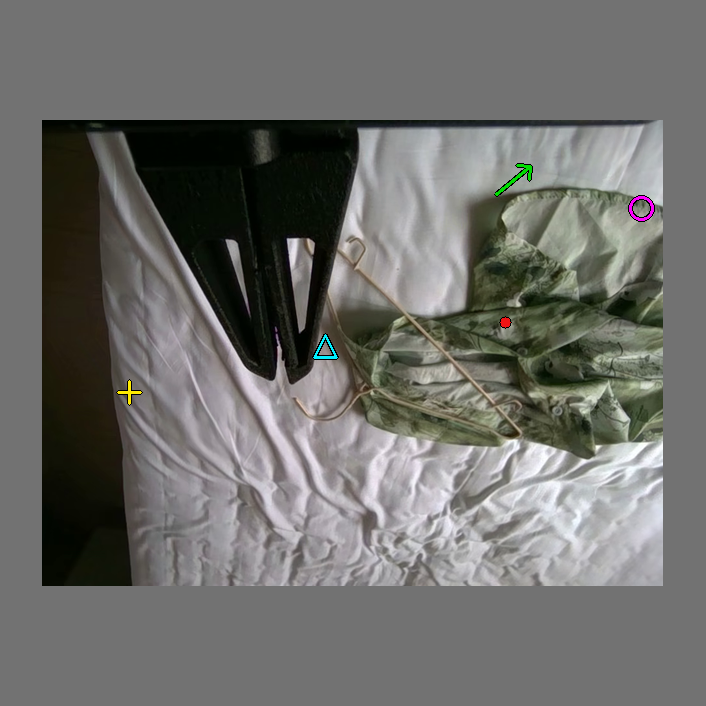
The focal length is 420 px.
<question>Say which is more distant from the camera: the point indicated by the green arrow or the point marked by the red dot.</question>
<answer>the point marked by the red dot</answer>
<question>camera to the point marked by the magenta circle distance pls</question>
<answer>around 469 mm</answer>
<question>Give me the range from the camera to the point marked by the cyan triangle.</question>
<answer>around 559 mm</answer>
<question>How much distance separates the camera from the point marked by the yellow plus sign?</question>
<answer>around 617 mm</answer>
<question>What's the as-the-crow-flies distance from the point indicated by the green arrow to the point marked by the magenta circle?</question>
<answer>around 130 mm</answer>
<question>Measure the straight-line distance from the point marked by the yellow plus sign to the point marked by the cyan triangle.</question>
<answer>around 327 mm</answer>
